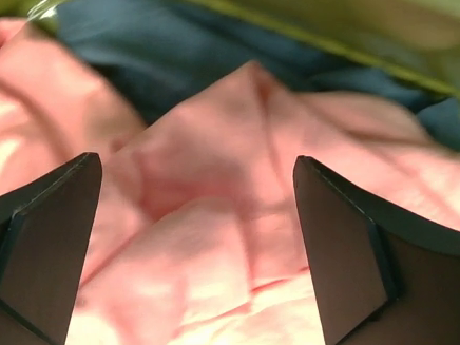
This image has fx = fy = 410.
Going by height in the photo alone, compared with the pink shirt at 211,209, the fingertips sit higher.
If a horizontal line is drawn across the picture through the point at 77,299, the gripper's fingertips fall above it.
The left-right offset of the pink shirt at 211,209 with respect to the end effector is 0.7 cm to the right.
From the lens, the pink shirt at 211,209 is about 16.2 cm away.
